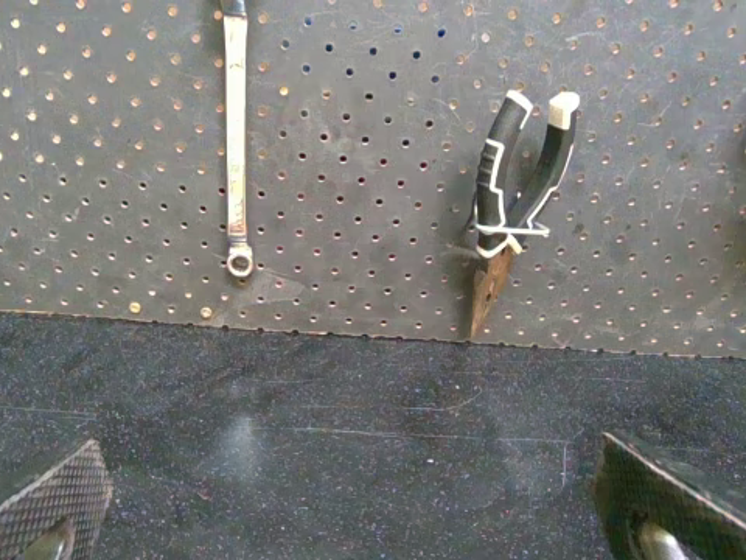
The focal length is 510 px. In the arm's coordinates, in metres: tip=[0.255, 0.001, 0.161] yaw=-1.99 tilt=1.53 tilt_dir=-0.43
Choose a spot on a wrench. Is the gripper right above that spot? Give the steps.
Wrench: at (233, 140)
Where the gripper would land: below the picture
Gap right in the picture ~ -0.080 m
Gap up in the picture ~ 0.245 m
Picture right, in the arm's axes = (cos(yaw), sin(yaw)) = (cos(-1.99), sin(-1.99)) = (-0.407, -0.913)
Picture up, in the arm's axes = (-sin(yaw), cos(yaw)) = (0.913, -0.407)
Move = gap right * picture right + gap up * picture up = -0.080 * (-0.407, -0.913) + 0.245 * (0.913, -0.407) = (0.256, -0.027) m
Goal = tip + move = (0.255, 0.001) + (0.256, -0.027) = (0.511, -0.026) m
Length of the move = sqrt(0.256**2 + (-0.027)**2) = 0.257 m
Lined up (within 0.02 m)? 0.257 >= 0.02, so no
